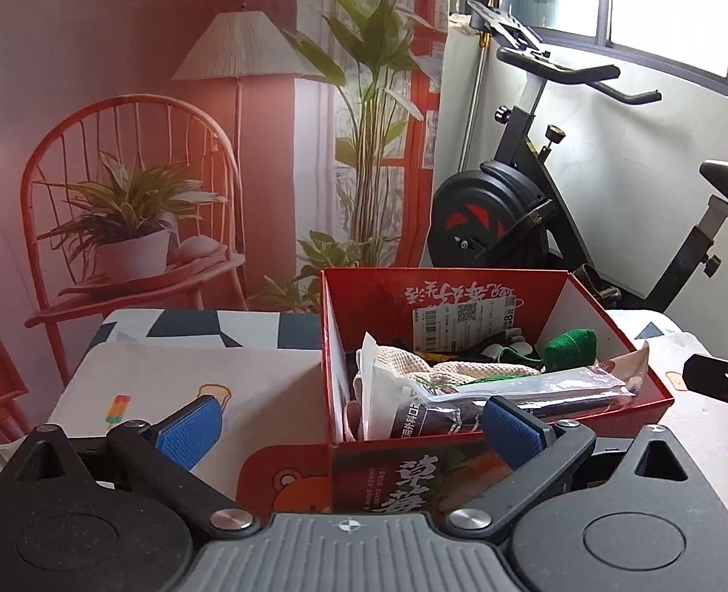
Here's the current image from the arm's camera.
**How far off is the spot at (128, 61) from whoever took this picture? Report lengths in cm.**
It's roughly 47.8 centimeters from the lens.

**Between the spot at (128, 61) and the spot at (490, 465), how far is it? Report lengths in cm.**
Somewhere around 70.7 centimeters.

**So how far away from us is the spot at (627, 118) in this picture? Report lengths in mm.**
Depth: 942 millimeters.

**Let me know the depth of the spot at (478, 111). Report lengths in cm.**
About 135.3 centimeters.

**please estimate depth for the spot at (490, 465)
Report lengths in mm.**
The depth is 272 millimeters.

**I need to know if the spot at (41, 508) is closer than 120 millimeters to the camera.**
Yes.

